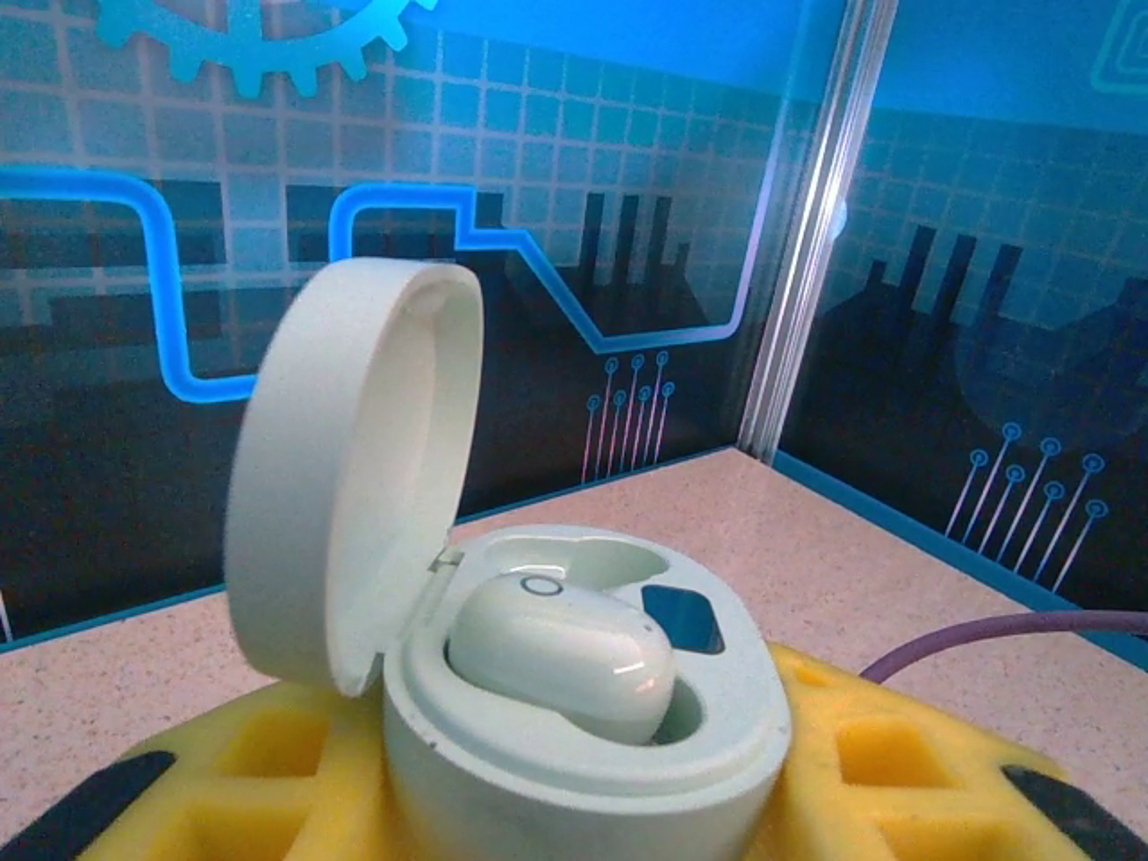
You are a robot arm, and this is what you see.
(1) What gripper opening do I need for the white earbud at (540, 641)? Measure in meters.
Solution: roughly 0.011 meters
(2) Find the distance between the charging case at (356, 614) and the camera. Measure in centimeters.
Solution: roughly 6.5 centimeters
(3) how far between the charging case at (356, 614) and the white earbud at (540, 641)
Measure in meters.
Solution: roughly 0.019 meters
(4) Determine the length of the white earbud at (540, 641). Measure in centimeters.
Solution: roughly 2.0 centimeters
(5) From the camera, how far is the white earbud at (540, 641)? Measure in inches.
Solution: roughly 2.4 inches
